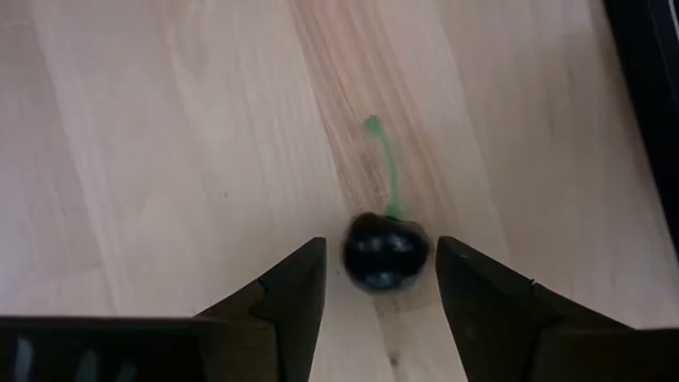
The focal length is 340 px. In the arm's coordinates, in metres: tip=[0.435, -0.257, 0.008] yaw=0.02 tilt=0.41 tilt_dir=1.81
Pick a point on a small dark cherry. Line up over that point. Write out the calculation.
Small dark cherry: at (386, 252)
Spot straight below the gripper: (374, 254)
Gap right in the image ≈ 0.004 m
Gap up in the image ≈ 0.002 m
Image right, in the arm's axes = (cos(yaw), sin(yaw)) = (cos(0.02), sin(0.02)) = (1.000, 0.020)
Image up, in the arm's axes = (-sin(yaw), cos(yaw)) = (-0.020, 1.000)
Move = gap right × image right + gap up × image up = 0.004 × (1.000, 0.020) + 0.002 × (-0.020, 1.000) = (0.004, 0.002) m
Goal = tip + move = (0.435, -0.257) + (0.004, 0.002) = (0.439, -0.255) m
Distance to move = √(0.004² + 0.002²) = 0.004 m
Lined up before moving (within 0.02 m)? 0.004 < 0.02, so yes
